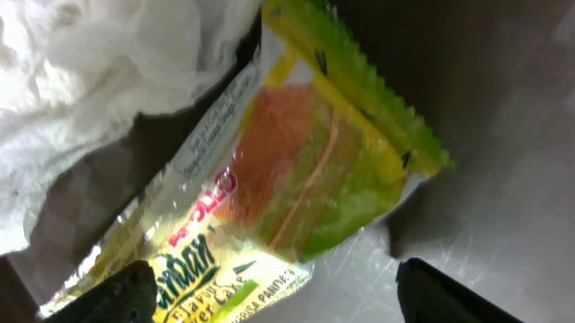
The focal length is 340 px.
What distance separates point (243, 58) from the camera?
9.1cm

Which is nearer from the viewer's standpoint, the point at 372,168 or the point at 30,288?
the point at 372,168

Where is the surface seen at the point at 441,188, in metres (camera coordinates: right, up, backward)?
(0.043, -0.007, -0.096)

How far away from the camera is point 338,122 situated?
7.8cm

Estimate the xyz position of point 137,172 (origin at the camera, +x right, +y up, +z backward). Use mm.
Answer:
(-48, -4, -107)

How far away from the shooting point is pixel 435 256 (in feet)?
0.34

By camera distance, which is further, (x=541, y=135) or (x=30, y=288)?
(x=30, y=288)

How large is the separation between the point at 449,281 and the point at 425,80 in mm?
50

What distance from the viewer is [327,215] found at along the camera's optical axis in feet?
0.27

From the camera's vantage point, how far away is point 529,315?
0.10m

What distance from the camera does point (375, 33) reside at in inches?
3.43

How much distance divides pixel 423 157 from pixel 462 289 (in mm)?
30

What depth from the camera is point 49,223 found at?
0.385 ft

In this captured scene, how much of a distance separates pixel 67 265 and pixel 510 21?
15.9 cm

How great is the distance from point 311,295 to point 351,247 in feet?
0.07

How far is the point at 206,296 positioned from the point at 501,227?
8.6 cm

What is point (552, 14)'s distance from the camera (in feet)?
0.27

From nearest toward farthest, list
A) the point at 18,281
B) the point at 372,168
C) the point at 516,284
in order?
the point at 372,168, the point at 516,284, the point at 18,281

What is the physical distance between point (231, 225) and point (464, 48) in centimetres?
7.4

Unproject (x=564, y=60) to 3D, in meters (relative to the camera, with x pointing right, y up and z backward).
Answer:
(0.066, 0.024, -0.083)

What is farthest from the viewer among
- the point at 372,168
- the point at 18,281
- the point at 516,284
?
the point at 18,281

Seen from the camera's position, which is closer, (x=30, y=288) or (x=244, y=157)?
(x=244, y=157)

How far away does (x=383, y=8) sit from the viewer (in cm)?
8.5
